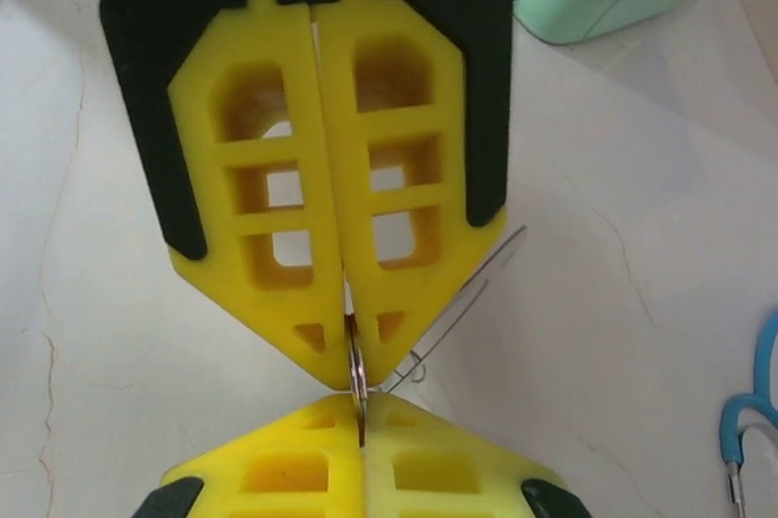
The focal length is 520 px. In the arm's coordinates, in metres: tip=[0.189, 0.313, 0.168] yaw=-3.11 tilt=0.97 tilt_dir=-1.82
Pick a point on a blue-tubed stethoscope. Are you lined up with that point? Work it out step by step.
Blue-tubed stethoscope: pixel (758, 400)
Where the gripper would land if it went straight down: (226, 454)
Error right in the picture: about 0.351 m
Error up in the picture: about 0.041 m
Picture right, in the arm's axes = (cos(yaw), sin(yaw)) = (cos(-3.11), sin(-3.11)) = (-1.000, -0.032)
Picture up, in the arm's axes = (-sin(yaw), cos(yaw)) = (0.032, -1.000)
Move = error right * picture right + error up * picture up = 0.351 * (-1.000, -0.032) + 0.041 * (0.032, -1.000) = (-0.350, -0.052) m
New position = tip + move = (0.189, 0.313) + (-0.350, -0.052) = (-0.161, 0.261) m
Distance to move = sqrt((-0.350)^2 + (-0.052)^2) = 0.354 m
Lined up (within 0.02 m)? 0.354 >= 0.02, so no
